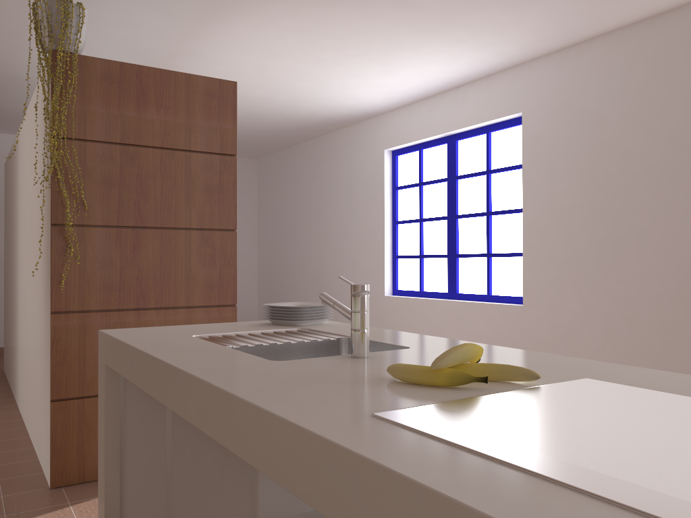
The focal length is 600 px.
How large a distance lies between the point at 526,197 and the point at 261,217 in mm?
4619

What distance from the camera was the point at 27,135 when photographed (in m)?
3.75

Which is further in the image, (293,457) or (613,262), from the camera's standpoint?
(613,262)

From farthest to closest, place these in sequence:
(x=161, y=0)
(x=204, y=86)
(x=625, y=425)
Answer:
(x=161, y=0)
(x=204, y=86)
(x=625, y=425)

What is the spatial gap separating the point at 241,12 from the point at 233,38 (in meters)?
0.42

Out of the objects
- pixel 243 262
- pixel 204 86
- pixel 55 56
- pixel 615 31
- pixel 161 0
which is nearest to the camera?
pixel 55 56

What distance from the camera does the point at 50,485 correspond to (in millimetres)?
2715

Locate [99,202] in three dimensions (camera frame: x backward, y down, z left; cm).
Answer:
(-283, -27, 116)

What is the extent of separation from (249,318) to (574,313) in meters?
5.17

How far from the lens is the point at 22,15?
3.55 m

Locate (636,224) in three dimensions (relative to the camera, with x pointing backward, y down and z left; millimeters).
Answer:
(-3675, -209, -1784)

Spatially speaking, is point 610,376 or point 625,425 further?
point 610,376

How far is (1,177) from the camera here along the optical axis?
6714mm

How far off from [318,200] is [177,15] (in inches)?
140

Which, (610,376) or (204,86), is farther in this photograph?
(204,86)

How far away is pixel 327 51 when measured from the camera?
13.6 ft

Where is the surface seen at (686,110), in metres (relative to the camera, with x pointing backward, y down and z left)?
(-3.42, -0.85, -1.95)

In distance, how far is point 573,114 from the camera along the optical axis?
4.05 m

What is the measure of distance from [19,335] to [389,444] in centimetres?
424

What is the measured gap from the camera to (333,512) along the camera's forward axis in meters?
0.74

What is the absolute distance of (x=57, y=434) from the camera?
272cm

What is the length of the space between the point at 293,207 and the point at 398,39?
3762 millimetres

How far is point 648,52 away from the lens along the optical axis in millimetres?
3607
